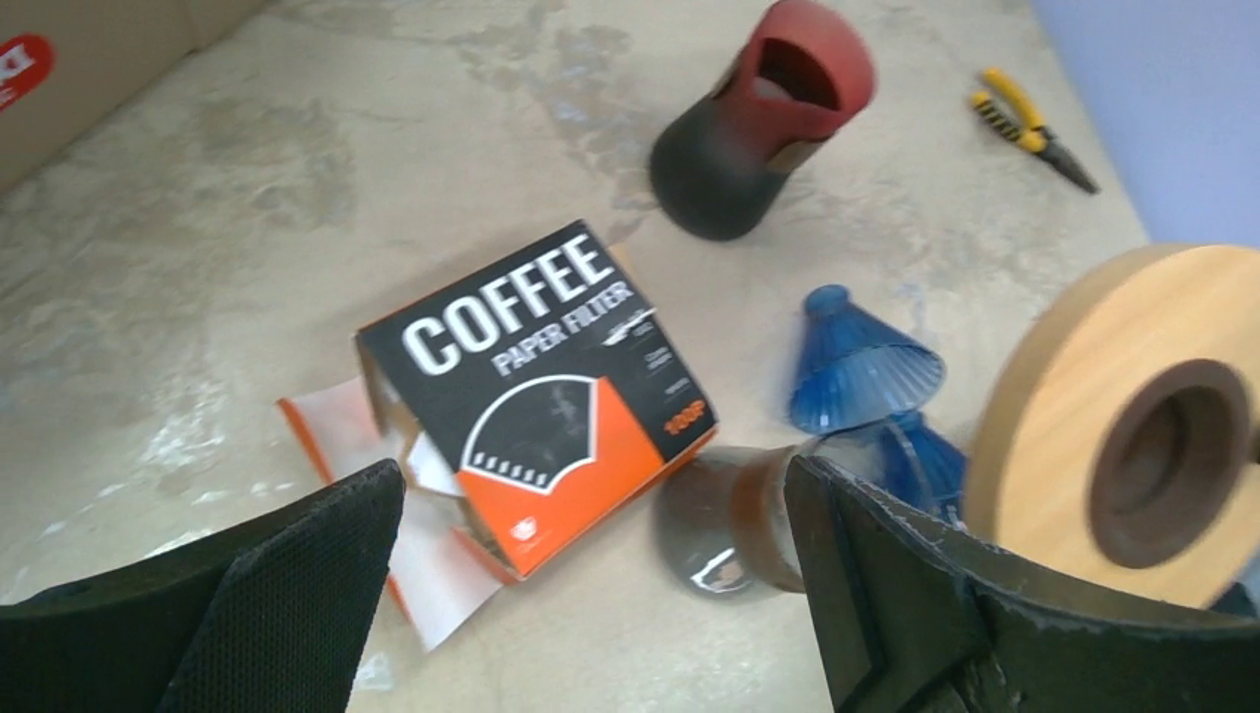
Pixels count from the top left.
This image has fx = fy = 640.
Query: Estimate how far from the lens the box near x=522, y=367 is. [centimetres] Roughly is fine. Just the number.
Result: 30
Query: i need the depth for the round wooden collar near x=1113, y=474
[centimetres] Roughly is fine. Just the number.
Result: 16
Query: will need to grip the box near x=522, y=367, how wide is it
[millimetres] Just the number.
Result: 129
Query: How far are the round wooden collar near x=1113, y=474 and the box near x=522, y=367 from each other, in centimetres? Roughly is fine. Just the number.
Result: 23
